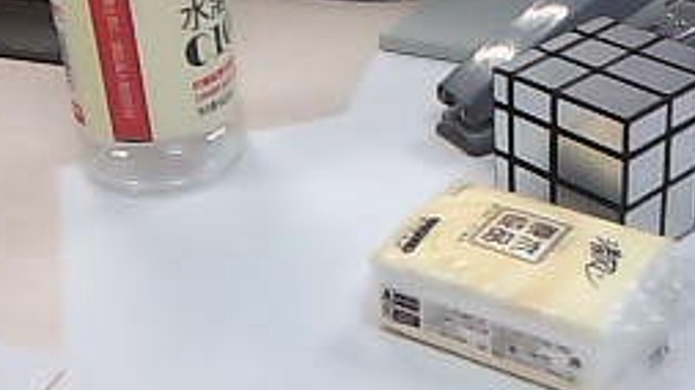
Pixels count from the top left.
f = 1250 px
Q1. gripper aperture needed for the yellow pack in m?
A1. 0.05 meters.

Q2. How long do you think the yellow pack is in m?
A2. 0.09 meters.

